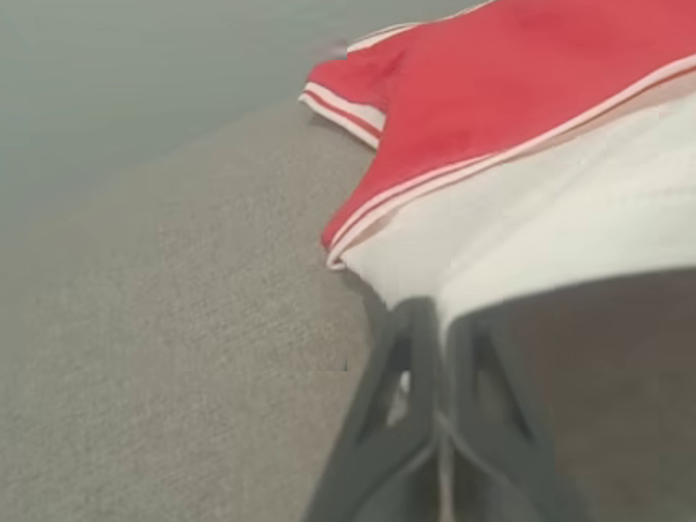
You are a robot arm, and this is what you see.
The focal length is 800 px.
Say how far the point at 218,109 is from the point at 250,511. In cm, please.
54.3cm.
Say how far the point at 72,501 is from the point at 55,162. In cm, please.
52.8cm.
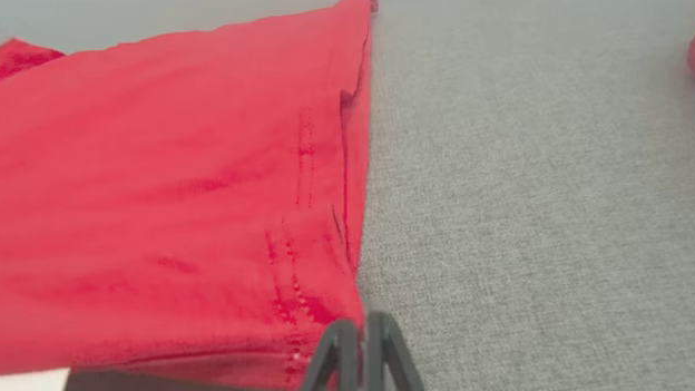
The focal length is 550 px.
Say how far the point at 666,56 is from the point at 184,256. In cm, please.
21.7cm.
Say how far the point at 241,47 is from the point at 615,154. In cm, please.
18.8cm.
